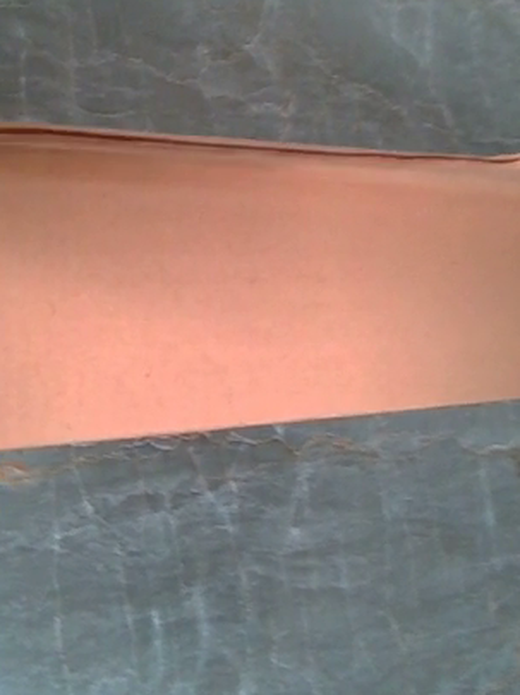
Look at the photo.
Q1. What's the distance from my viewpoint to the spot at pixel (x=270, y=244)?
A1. ~0.097 meters

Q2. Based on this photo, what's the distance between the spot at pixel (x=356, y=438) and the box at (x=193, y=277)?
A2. ~0.146 meters

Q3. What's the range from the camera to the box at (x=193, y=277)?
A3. ~0.092 meters

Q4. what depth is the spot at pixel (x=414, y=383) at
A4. ~0.112 meters

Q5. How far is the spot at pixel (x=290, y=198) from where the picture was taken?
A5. ~0.097 meters

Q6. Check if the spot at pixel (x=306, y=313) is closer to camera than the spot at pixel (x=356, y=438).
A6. yes

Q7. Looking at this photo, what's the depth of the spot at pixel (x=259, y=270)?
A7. ~0.097 meters

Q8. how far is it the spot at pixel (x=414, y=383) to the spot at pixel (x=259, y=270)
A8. ~0.033 meters

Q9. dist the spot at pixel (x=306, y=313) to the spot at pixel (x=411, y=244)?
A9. ~0.022 meters

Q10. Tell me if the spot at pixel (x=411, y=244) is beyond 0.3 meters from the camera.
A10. no

